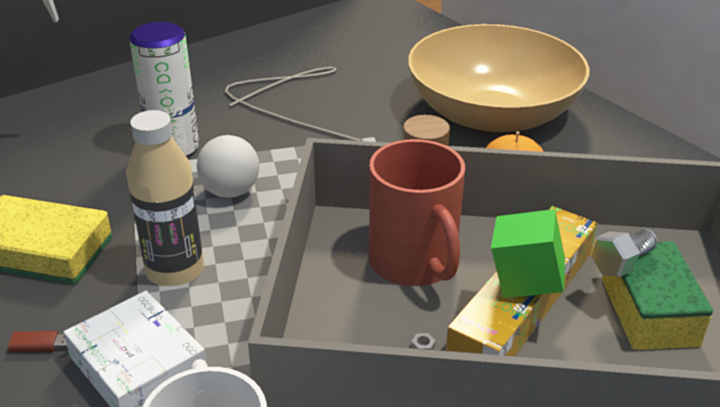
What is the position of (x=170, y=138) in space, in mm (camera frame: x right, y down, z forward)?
(-149, -51, 674)

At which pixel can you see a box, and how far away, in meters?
(132, 350), 0.633 meters

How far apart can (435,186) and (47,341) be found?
1.124 feet

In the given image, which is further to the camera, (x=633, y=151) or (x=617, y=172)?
(x=633, y=151)

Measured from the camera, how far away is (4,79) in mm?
1030

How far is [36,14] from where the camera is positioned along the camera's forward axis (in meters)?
1.015

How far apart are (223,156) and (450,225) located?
0.245 meters

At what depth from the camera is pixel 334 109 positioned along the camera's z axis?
0.976 metres

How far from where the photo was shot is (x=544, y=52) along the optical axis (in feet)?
3.284

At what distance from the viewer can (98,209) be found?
823 millimetres

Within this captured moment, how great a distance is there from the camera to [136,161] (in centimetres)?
67.1

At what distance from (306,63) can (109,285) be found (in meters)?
0.438

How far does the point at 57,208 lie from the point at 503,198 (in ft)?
1.327

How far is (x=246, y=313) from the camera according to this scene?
2.318 feet

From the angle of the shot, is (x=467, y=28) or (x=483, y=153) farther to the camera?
(x=467, y=28)

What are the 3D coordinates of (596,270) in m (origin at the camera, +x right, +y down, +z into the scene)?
(0.205, 0.059, 0.746)

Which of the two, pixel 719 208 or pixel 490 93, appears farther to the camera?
pixel 490 93

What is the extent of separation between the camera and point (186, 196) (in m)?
0.692
